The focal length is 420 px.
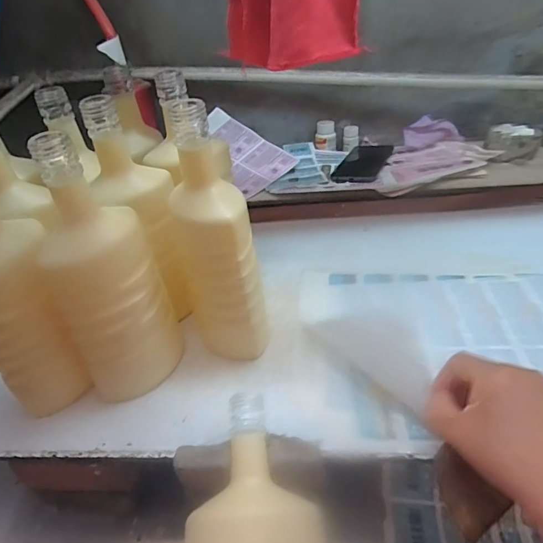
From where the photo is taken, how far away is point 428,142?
0.767m

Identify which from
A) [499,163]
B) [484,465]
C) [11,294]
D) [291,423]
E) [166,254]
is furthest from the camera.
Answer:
[499,163]

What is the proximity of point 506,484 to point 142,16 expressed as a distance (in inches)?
31.44

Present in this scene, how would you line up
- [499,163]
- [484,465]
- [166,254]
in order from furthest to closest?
[499,163], [166,254], [484,465]

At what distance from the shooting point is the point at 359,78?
716mm

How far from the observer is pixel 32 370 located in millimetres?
373

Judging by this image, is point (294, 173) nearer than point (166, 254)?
No

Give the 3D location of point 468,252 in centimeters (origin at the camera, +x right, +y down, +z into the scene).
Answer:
(25.4, -2.5, 54.7)

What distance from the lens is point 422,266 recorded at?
53.4 cm

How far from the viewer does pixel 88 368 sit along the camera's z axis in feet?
1.303

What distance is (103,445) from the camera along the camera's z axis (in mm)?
380

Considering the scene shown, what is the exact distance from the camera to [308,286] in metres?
0.528

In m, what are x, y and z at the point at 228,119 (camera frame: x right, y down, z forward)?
(-0.083, -0.297, 0.805)

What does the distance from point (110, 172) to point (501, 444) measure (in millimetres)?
396

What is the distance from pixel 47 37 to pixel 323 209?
595mm

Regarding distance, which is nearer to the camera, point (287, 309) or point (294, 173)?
point (287, 309)

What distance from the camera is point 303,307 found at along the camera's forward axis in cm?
49.7

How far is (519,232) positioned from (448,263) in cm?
12.0

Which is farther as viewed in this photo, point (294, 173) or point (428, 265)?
point (294, 173)

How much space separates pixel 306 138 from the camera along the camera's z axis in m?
0.844

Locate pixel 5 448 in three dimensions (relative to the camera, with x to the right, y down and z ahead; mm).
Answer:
(-252, 168, 386)

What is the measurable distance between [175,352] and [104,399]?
84mm

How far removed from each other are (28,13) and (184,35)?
0.270m
